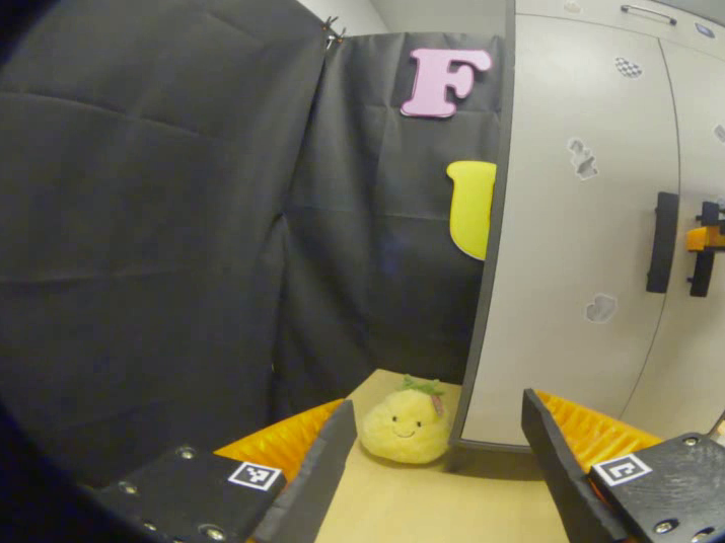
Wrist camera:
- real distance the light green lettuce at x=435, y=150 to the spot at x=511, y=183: Light green lettuce not visible
- pixel of the yellow plush toy: x=406, y=425
